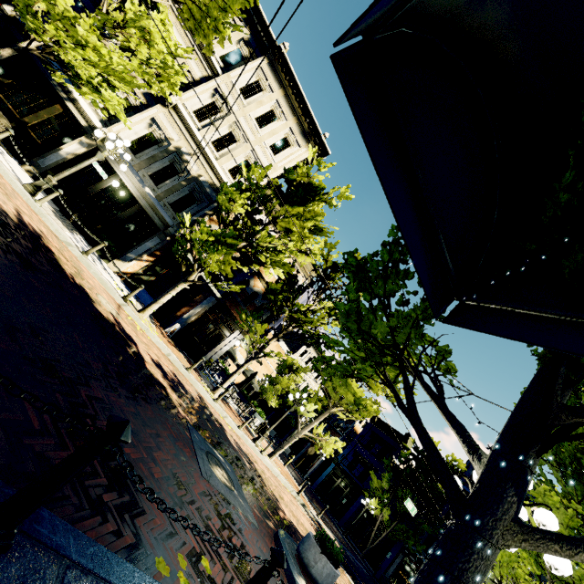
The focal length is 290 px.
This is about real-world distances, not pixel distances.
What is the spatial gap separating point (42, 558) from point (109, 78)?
13.3 metres

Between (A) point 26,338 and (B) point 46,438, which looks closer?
(B) point 46,438

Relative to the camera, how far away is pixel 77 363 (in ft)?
14.3

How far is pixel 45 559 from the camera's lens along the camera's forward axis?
5.83 feet

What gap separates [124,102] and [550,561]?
1472 cm

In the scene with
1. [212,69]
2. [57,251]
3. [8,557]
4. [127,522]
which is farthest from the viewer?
[212,69]

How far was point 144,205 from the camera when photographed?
1443 cm

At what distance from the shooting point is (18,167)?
11.5 meters

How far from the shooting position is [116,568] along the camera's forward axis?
217 cm

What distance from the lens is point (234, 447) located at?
1045 cm

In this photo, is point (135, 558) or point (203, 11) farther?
point (203, 11)

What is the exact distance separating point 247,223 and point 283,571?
492 inches

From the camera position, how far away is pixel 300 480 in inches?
1110

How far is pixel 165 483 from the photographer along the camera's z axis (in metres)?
4.14

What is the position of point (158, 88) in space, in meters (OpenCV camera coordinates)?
(-5.49, -8.34, 11.99)

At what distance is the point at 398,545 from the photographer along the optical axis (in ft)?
81.5

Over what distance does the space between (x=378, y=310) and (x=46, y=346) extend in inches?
176

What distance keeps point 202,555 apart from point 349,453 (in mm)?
35205

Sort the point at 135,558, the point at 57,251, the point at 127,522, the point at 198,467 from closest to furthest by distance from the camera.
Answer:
the point at 135,558 → the point at 127,522 → the point at 198,467 → the point at 57,251

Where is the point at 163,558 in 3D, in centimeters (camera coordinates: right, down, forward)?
(-131, 273, 298)

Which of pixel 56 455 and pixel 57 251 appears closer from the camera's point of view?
pixel 56 455

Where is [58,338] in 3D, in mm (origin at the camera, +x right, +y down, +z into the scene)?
(-3521, 710, 4410)

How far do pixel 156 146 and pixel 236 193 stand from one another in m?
6.35
